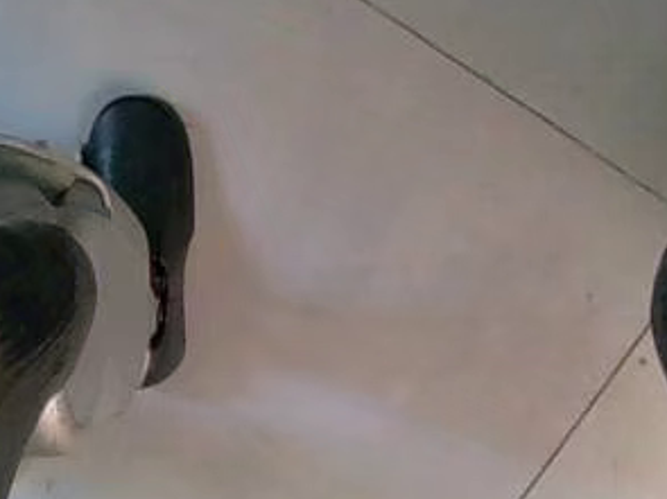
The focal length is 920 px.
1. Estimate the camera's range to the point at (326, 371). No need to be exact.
64 centimeters or so.
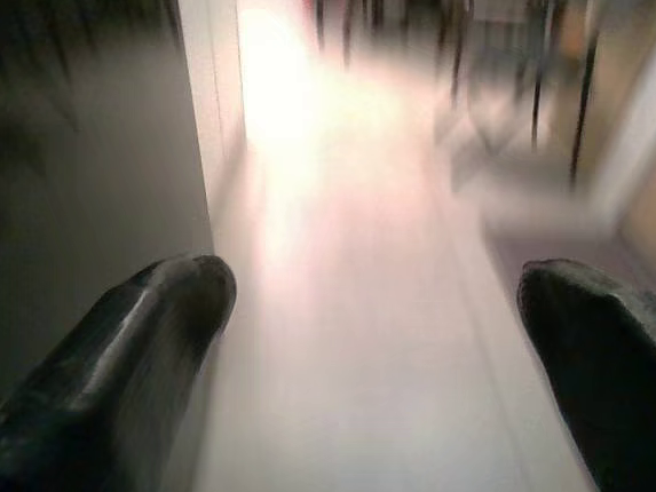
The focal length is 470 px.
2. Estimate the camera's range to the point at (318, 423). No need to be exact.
90 centimeters or so.
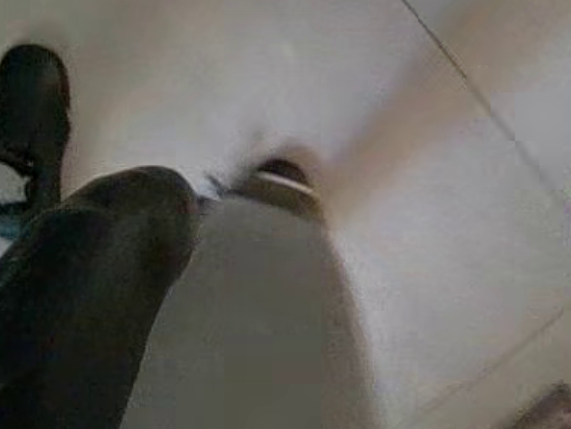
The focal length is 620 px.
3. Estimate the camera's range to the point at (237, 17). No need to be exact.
56 centimeters or so.
